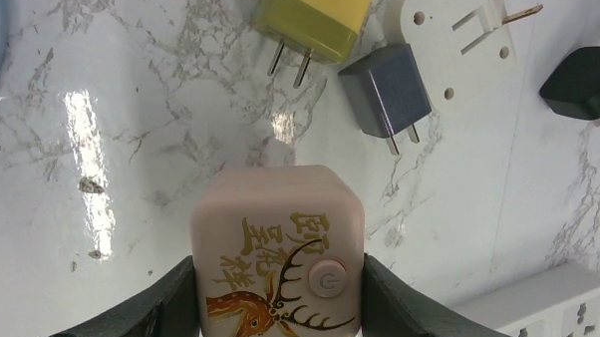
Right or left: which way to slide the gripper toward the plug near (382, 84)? It's right for the plug near (382, 84).
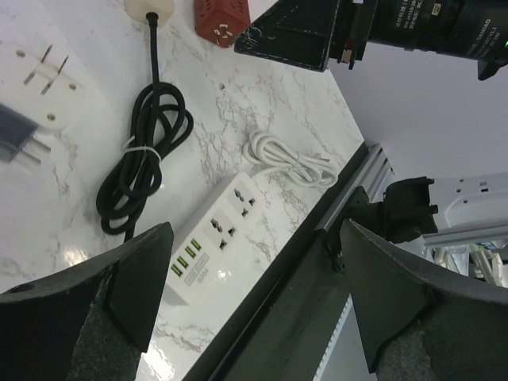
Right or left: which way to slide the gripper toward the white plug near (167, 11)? It's left for the white plug near (167, 11).
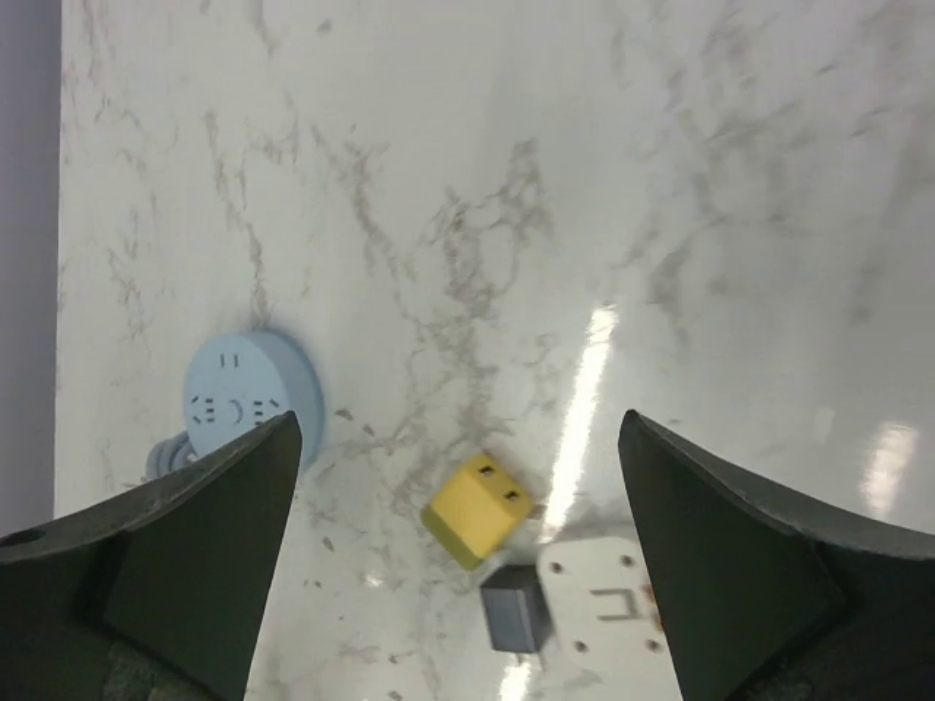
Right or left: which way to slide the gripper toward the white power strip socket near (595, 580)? It's right for the white power strip socket near (595, 580).
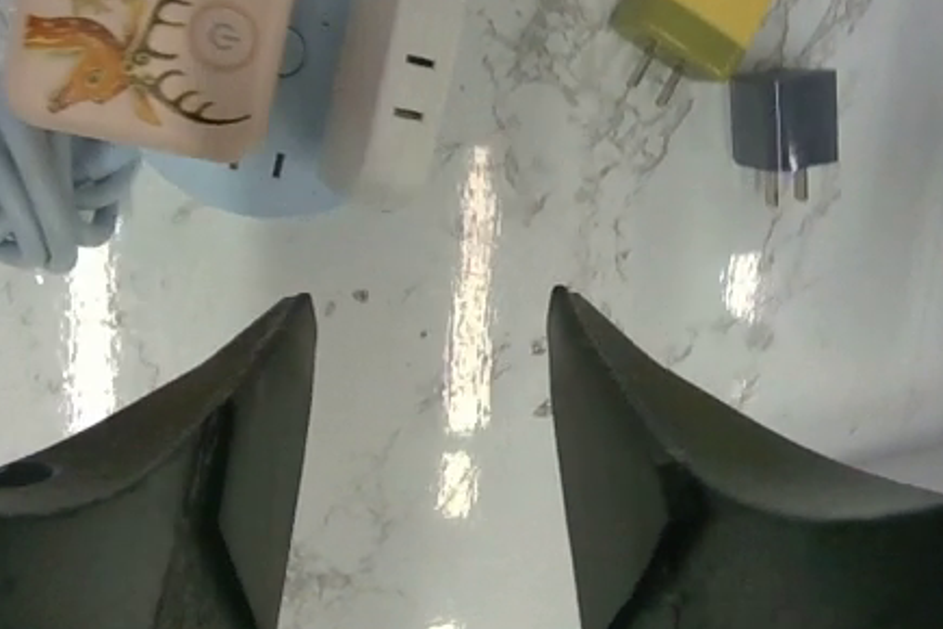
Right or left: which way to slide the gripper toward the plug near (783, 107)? It's right for the plug near (783, 107).
